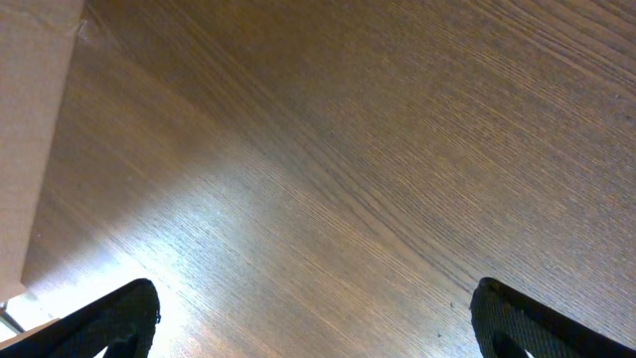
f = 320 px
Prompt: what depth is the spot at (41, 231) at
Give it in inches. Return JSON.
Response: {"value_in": 16}

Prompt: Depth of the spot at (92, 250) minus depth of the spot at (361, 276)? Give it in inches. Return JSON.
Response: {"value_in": 4}

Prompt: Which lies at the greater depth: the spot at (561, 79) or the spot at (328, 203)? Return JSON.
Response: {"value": "spot at (328, 203)"}

